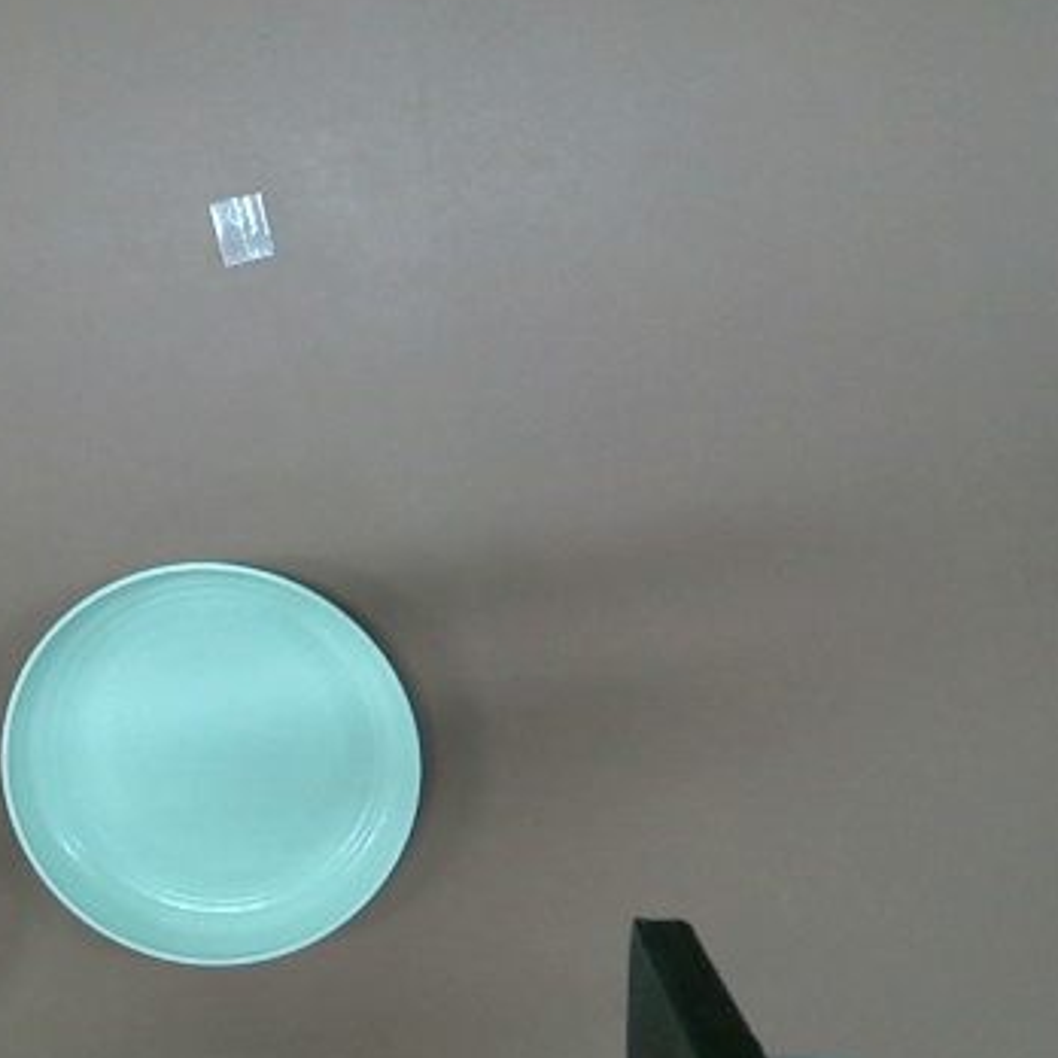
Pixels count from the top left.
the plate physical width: 0.199 m
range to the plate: 0.577 m
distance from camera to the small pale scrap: 0.546 m
